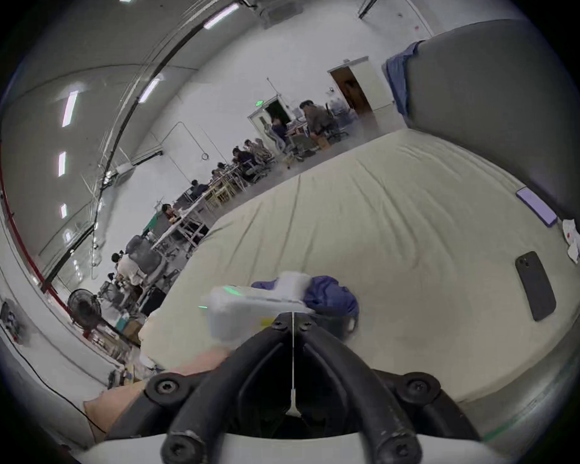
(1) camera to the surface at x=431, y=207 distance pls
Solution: 435mm.
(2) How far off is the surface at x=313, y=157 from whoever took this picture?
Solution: 3892mm.
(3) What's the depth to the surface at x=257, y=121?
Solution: 6247mm.
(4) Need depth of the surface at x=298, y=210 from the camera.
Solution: 896mm.
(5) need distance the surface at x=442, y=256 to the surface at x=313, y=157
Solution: 3986mm.
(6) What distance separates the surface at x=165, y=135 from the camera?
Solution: 6668mm.
